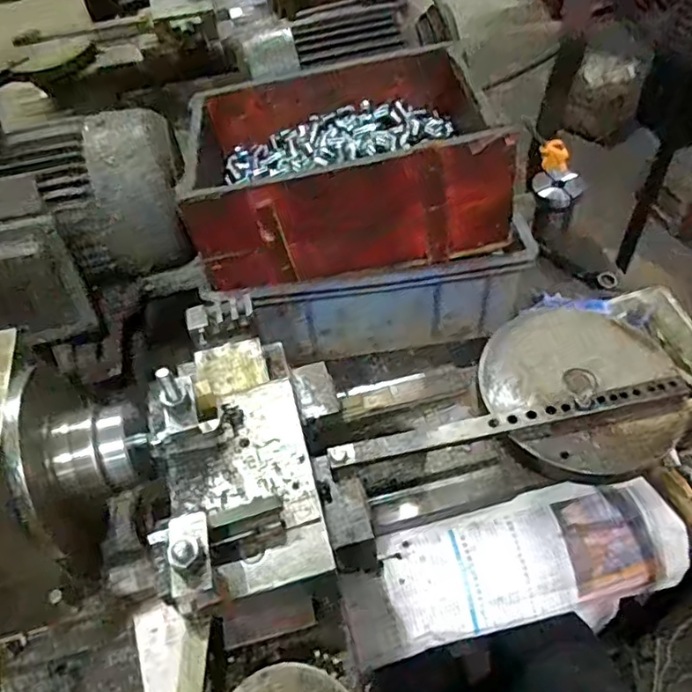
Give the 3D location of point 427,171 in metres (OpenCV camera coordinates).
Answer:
(0.084, -0.181, 0.618)

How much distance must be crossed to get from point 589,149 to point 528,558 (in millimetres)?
2315

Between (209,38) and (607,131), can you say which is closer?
(209,38)

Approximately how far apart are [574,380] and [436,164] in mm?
257

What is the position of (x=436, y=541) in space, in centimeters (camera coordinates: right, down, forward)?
(9.0, 19.5, 59.5)

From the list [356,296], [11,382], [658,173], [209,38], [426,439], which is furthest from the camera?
[658,173]

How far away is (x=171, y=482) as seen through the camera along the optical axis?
0.475 m

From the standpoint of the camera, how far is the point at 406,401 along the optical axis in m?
0.612

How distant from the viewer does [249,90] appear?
76.8 cm

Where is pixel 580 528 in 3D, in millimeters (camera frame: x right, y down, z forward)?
(233, 182, 594)

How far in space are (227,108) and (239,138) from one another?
0.039 m

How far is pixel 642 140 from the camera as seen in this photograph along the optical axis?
237.5cm

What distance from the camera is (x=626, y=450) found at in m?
0.531

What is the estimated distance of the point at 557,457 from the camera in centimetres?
53.3

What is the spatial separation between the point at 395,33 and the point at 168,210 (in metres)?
0.506

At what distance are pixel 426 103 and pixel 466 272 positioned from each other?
0.244 m

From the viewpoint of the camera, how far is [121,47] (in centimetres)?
123.2

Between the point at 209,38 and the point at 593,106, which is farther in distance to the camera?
the point at 593,106

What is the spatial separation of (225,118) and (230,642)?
2.019ft

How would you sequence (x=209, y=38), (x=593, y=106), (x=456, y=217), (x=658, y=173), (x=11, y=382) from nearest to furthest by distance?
1. (x=11, y=382)
2. (x=456, y=217)
3. (x=209, y=38)
4. (x=658, y=173)
5. (x=593, y=106)

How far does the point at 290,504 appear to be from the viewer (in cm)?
45.8

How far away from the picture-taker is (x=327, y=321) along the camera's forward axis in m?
0.762

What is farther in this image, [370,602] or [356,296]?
[356,296]
